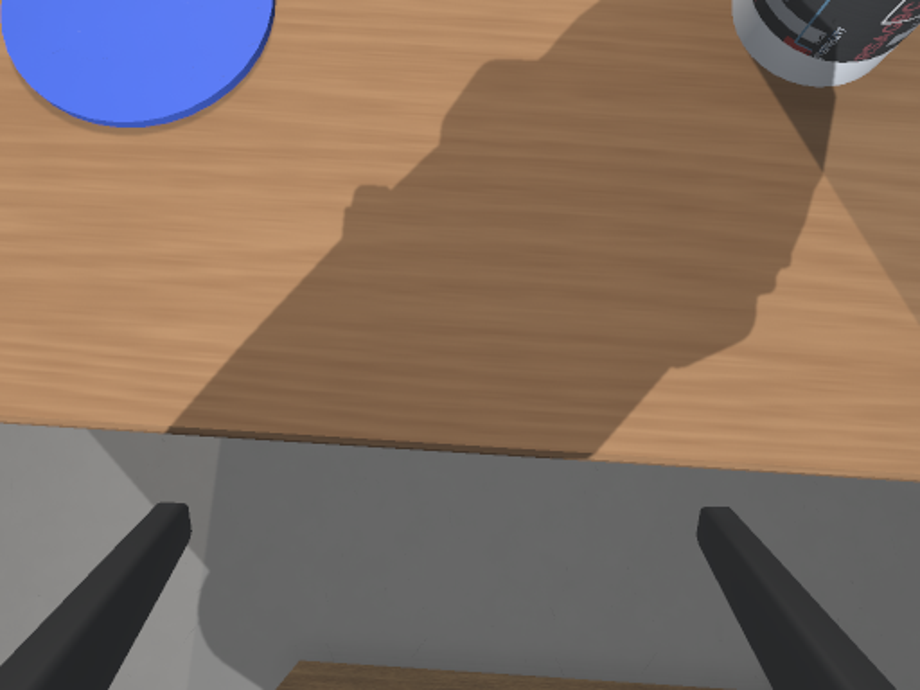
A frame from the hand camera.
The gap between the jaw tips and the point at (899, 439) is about 7.2 inches.
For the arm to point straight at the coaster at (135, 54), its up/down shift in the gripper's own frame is 3.7 inches up.
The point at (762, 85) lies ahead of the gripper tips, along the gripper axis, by 6.3 inches.
